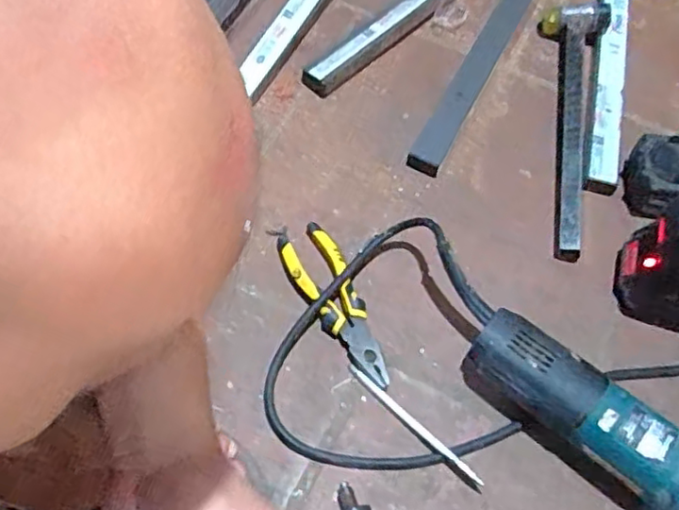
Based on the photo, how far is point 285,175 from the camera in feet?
2.224

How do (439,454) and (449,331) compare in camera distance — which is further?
(449,331)

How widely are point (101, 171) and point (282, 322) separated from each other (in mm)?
488

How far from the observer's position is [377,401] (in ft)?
1.870

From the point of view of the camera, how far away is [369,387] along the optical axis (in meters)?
0.575

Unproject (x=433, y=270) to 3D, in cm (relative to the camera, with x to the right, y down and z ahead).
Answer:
(9.3, 1.5, 63.3)

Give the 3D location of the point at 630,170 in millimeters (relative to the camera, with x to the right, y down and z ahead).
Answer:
(311, -90, 681)

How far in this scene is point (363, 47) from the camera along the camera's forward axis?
2.461 feet

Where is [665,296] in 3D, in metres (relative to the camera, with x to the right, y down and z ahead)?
(0.302, 0.038, 0.590)

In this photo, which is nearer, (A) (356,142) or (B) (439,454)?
(B) (439,454)

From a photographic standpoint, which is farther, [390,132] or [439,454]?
[390,132]

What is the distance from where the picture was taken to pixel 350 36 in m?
0.758

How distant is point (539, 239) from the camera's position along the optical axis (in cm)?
67.2

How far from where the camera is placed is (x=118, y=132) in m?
0.121

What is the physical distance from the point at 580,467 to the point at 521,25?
0.541m

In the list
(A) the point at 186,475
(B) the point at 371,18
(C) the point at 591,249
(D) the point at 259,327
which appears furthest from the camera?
(B) the point at 371,18

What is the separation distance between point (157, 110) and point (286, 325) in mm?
484

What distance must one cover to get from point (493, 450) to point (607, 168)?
0.341m

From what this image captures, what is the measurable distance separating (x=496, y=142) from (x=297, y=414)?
376mm

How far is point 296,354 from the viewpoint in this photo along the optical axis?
589 millimetres

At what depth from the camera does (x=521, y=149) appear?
2.351 feet

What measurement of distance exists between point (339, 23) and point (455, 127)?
20.1 centimetres

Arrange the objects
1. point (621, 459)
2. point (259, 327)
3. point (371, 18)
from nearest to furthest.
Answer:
point (621, 459), point (259, 327), point (371, 18)
